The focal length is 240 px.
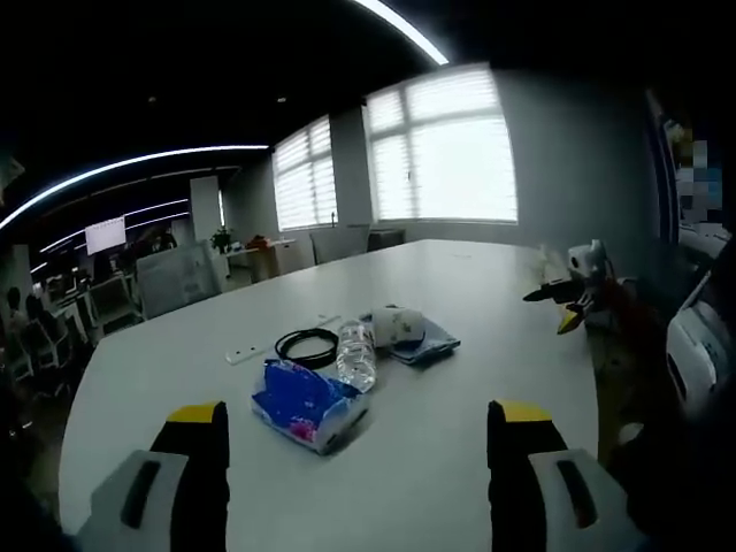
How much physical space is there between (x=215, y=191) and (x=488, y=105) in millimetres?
5589

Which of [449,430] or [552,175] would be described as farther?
[552,175]

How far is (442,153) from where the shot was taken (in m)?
2.116

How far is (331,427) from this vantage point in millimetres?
233

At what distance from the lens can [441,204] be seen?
7.607 ft

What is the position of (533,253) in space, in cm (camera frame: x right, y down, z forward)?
(101.1, -22.7, 117.6)

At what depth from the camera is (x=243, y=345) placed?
0.475m

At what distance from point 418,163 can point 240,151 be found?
13.650 feet

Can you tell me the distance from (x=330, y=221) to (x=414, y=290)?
2990mm

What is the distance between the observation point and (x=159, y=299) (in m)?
0.917

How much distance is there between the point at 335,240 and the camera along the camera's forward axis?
5.272 ft

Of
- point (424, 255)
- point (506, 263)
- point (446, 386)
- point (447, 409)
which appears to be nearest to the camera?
point (447, 409)

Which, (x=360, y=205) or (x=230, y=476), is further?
(x=360, y=205)

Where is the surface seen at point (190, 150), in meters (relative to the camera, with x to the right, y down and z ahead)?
(-2.801, -2.295, 2.682)

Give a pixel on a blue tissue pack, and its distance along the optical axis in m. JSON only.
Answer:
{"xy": [305, 405], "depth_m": 0.241}

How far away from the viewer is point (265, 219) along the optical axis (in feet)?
15.445

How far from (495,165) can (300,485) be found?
249.2 cm

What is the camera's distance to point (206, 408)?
77 millimetres
